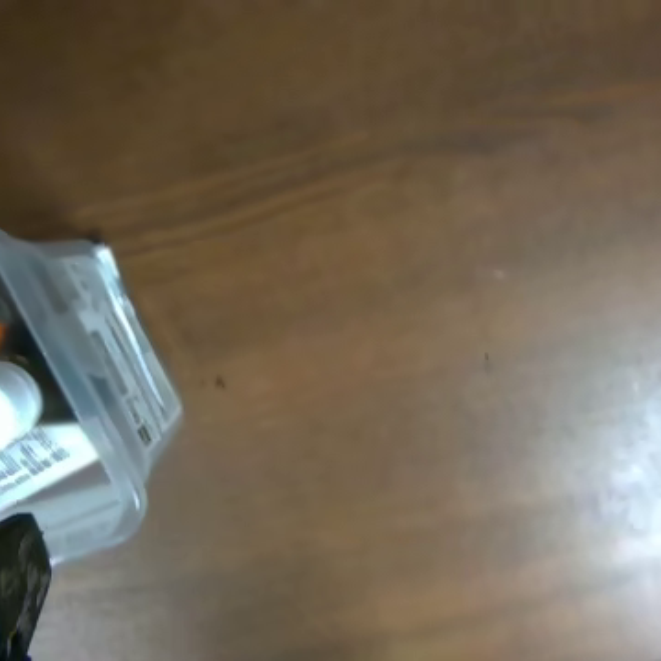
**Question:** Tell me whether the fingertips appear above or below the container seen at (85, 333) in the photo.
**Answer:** below

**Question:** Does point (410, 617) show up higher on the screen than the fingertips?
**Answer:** no

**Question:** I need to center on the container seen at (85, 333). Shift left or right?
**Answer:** left

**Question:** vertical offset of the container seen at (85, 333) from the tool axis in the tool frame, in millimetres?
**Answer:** 31 down

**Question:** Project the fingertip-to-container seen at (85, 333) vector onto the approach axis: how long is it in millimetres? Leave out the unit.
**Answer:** 146

